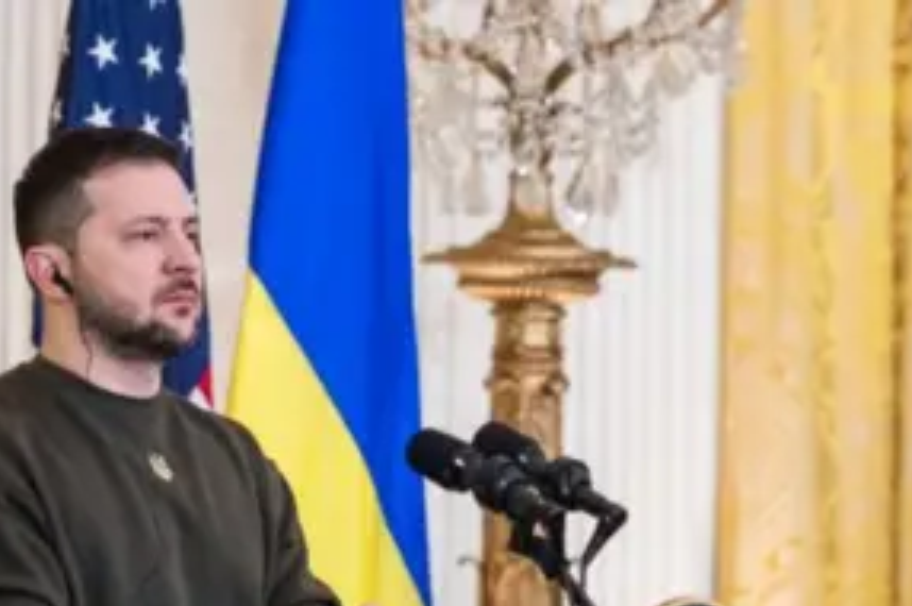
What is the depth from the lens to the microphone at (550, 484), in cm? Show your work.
Opposite edges: (469, 442), (626, 520)
Physical span across the line of sight ≈ 15.9 cm
Span in pixels = √((626 - 469)² + (520 - 442)²) = 175 px
Focal length ≈ 3240 px
Distance from the camera = focal length × physical span / span in pixels = 3240 × 15.9 / 175 = 294.4 cm
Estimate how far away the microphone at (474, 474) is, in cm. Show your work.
Opposite edges: (408, 439), (559, 509)
Physical span across the line of sight ≈ 15.2 cm
Span in pixels = √((559 - 408)² + (509 - 439)²) = 166 px
Distance from the camera = focal length × physical span / span in pixels = 3240 × 15.2 / 166 = 296.7 cm
